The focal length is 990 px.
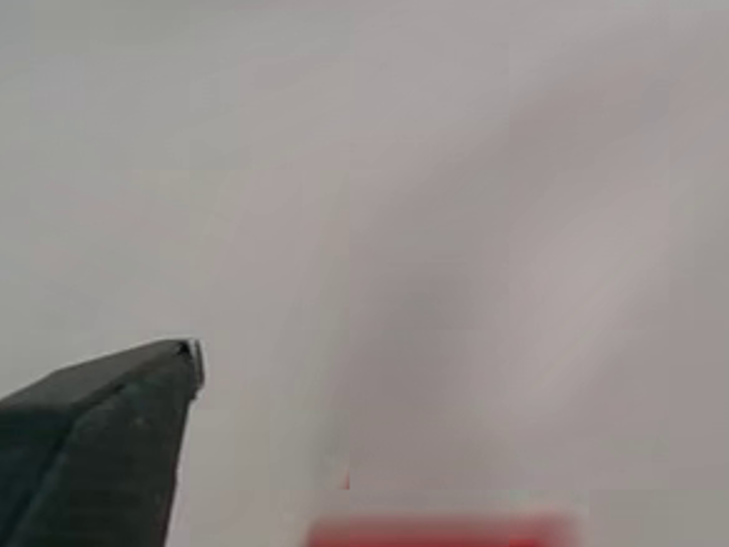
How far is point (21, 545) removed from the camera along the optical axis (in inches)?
2.62

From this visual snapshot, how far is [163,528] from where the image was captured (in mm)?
95

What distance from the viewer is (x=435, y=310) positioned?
0.594 feet

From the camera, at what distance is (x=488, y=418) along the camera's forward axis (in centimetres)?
16.6
